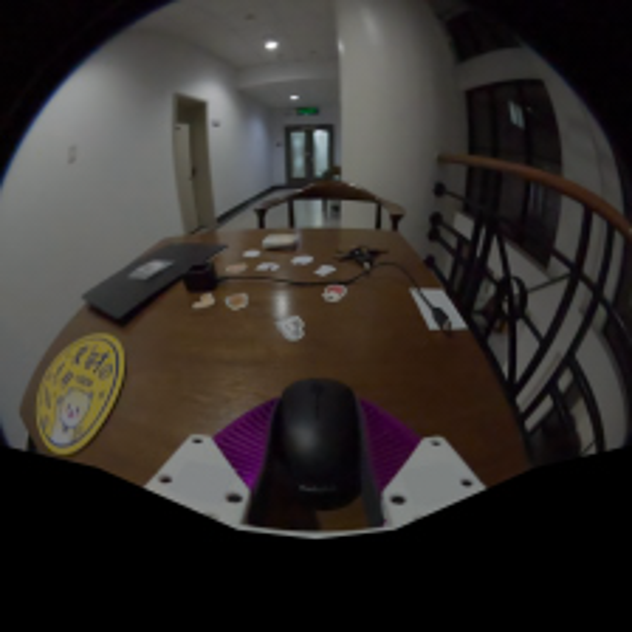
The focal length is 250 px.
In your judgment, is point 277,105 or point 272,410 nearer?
point 272,410

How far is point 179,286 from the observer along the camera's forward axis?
1.271ft

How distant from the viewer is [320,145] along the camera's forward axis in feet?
17.762

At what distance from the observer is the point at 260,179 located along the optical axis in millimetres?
5131

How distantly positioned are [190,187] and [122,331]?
355.8cm

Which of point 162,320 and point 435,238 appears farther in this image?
point 435,238

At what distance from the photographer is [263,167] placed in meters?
5.188

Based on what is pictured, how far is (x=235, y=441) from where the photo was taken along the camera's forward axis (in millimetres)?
98

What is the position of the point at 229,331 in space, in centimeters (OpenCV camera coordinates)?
(-10.5, 2.0, 28.8)

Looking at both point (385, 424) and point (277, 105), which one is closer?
point (385, 424)

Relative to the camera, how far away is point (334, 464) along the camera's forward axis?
10.5cm

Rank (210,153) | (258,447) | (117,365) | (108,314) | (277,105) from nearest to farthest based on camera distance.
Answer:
(258,447) < (117,365) < (108,314) < (210,153) < (277,105)

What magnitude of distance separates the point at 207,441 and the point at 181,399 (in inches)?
5.47

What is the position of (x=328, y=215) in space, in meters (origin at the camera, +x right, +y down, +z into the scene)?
(0.202, -1.639, 3.852)

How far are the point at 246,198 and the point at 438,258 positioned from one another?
4314mm

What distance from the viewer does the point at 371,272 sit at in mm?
416

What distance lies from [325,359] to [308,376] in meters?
0.029

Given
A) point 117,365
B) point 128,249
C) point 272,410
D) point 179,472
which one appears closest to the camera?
point 179,472

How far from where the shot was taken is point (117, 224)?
4.884ft

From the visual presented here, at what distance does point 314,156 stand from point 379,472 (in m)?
6.995

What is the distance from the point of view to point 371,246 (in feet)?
1.699

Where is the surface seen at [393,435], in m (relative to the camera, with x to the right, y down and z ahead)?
(0.037, 0.059, 0.106)

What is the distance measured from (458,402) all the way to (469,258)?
97.9cm
